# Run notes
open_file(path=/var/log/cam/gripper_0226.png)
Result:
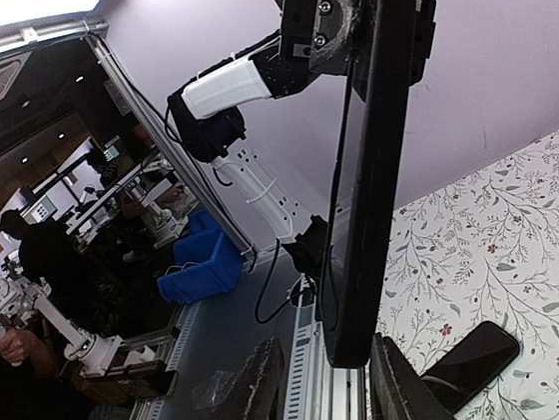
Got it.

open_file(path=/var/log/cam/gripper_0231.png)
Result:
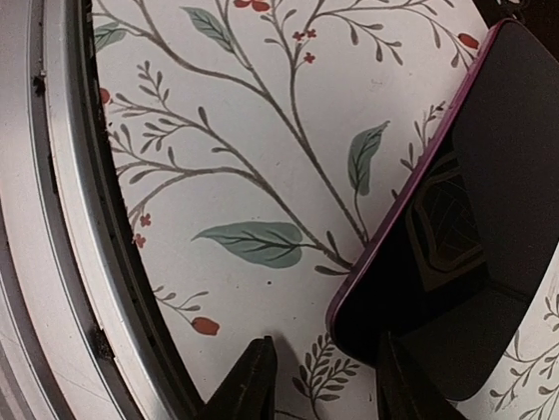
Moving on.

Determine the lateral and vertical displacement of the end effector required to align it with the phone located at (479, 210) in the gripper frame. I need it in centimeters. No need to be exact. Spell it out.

Five centimetres to the right / three centimetres up.

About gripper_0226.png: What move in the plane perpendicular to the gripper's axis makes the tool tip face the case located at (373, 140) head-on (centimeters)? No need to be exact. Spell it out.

One centimetre to the right / six centimetres up.

